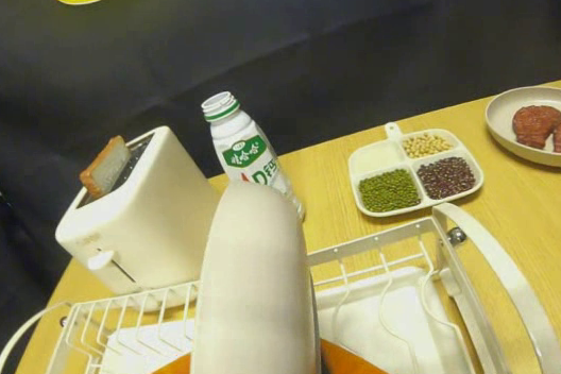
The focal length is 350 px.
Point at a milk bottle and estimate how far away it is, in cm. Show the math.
Location: (245, 150)
Edges: (224, 172), (272, 148)
Span in pixels = √((272 - 224)² + (172 - 148)²) = 54 px
Real span ≈ 5.7 cm
Distance from the camera = focal length · real span / span in pixels = 350 · 5.7 / 54 = 36.9 cm
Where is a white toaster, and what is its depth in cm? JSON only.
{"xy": [140, 220], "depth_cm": 31.2}
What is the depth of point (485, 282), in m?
0.269
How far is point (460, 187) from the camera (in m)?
0.352
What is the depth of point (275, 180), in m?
0.376
